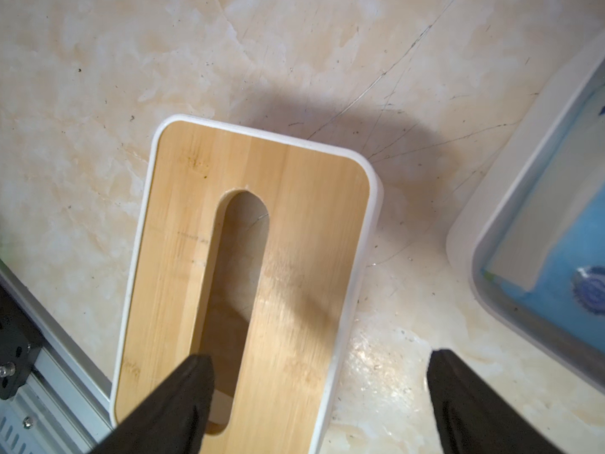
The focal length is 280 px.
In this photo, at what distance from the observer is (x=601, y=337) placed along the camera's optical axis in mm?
91

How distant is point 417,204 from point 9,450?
0.428m

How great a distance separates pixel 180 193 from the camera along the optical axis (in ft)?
0.461

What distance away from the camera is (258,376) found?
0.424ft

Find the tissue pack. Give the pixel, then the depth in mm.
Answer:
(592, 209), 87 mm

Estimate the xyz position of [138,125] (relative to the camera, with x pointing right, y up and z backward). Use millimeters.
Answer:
(-128, 75, -225)

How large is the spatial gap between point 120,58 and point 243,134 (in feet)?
0.583

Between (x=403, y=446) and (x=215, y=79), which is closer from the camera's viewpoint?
(x=403, y=446)

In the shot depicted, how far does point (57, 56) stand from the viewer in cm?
25.2

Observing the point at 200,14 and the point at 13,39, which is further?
the point at 13,39

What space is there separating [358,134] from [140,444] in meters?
0.160

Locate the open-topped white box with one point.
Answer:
(523, 148)

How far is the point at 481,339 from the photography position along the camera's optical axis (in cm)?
15.7

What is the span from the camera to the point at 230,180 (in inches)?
5.17

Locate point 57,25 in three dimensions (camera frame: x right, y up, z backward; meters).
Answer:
(-0.213, 0.164, -0.249)

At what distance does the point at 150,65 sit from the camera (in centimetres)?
21.8

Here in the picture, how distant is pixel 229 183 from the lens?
13.1 cm

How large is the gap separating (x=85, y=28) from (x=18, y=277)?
0.220m
